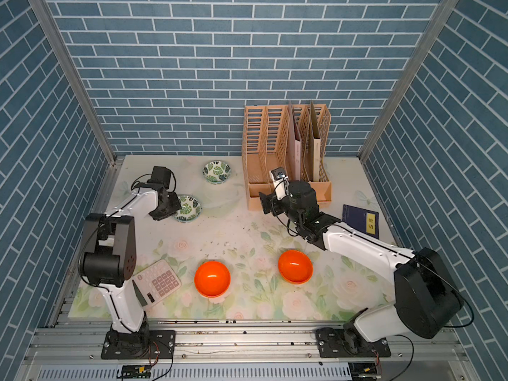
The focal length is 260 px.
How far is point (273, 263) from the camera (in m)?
0.914
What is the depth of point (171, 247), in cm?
94.9
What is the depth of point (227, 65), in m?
0.934
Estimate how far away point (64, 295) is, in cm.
89.0
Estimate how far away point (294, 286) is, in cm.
86.4
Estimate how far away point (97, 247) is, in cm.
53.0
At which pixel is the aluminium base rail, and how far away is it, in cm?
(68, 347), 76.8 cm
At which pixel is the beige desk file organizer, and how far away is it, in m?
(276, 137), 1.167 m
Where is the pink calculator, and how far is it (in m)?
(153, 282), 0.847 m
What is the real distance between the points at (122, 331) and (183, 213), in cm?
46.5
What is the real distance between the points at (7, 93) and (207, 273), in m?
0.744
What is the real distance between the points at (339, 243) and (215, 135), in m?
0.749
